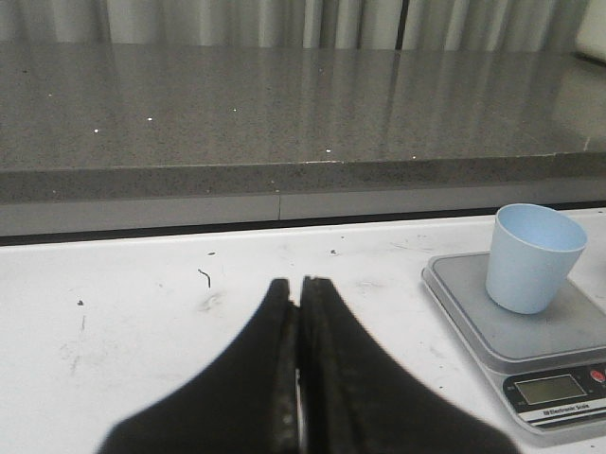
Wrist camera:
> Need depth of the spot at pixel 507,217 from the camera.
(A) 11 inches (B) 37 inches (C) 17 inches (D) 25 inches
C
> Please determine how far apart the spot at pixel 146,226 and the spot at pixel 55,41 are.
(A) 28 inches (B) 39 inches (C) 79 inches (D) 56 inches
A
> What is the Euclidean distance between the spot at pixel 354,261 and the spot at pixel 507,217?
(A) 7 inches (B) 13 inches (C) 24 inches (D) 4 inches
A
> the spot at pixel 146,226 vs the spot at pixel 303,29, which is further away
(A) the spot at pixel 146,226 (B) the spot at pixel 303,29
B
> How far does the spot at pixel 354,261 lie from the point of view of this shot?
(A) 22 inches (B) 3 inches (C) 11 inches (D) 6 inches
A
